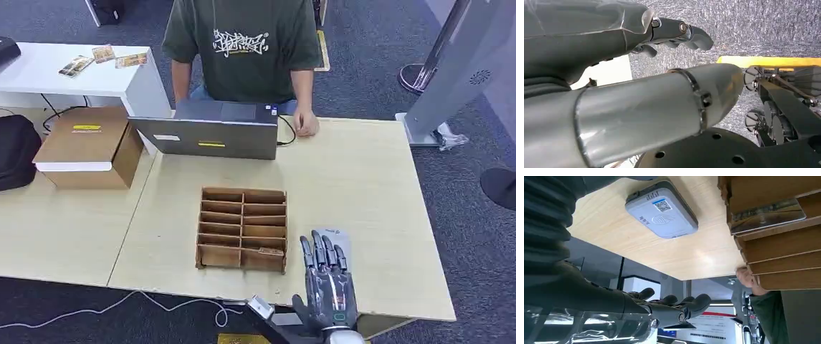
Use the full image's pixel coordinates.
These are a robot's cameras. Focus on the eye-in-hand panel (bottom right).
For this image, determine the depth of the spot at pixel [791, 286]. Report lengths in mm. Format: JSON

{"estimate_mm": 208}

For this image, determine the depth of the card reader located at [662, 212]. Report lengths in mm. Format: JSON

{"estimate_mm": 240}

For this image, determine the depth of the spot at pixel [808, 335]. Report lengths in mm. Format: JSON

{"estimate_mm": 258}

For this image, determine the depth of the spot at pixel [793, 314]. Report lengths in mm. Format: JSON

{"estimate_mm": 280}

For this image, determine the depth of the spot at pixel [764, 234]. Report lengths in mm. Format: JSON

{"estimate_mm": 187}

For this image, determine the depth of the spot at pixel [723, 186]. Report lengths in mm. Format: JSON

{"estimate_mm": 162}

